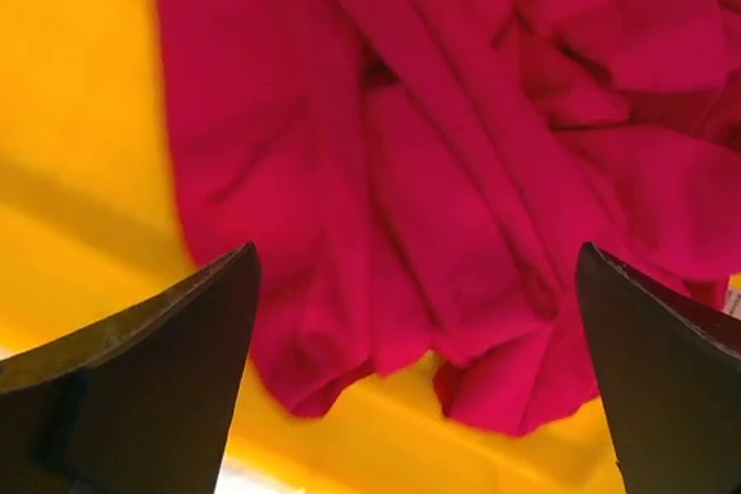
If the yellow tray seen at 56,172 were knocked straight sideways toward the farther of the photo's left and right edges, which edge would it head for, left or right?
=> right
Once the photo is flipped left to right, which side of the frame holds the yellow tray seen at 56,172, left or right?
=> right
